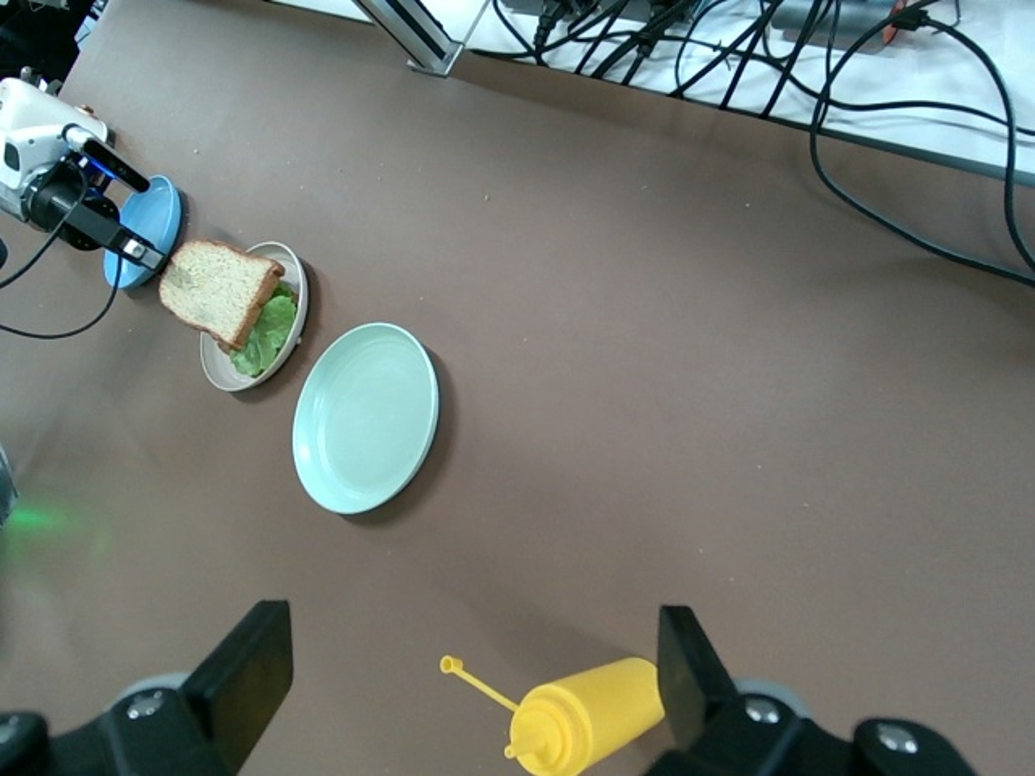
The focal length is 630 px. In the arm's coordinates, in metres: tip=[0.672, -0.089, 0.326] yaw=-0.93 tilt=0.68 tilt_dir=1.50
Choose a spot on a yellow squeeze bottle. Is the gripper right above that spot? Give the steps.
Yellow squeeze bottle: pixel (579, 718)
Going straight down, the gripper lands at: (752, 595)
Offset right in the image ≈ -0.068 m
Offset up in the image ≈ -0.060 m
Image right, in the arm's axes = (cos(yaw), sin(yaw)) = (cos(-0.93), sin(-0.93)) = (0.598, -0.802)
Image up, in the arm's axes = (-sin(yaw), cos(yaw)) = (0.802, 0.598)
Move = offset right · image right + offset up · image up = -0.068 · (0.598, -0.802) + (-0.060) · (0.802, 0.598) = (-0.089, 0.019) m
Target = tip + move = (0.672, -0.089) + (-0.089, 0.019) = (0.583, -0.070) m
Length of the move = √((-0.089)² + 0.019²) = 0.091 m
Lined up (within 0.02 m)? 0.091 ≥ 0.02, so no
